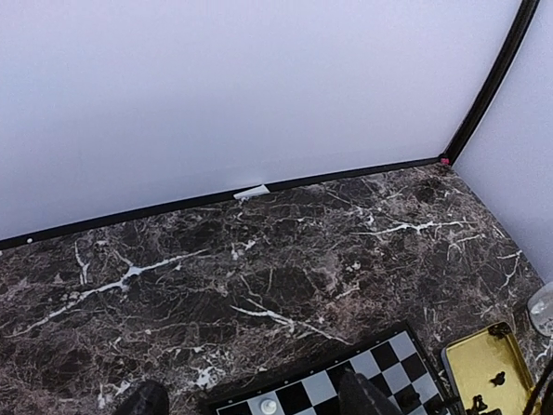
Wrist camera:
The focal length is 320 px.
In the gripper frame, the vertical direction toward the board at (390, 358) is down.
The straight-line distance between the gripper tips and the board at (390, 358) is 320mm.
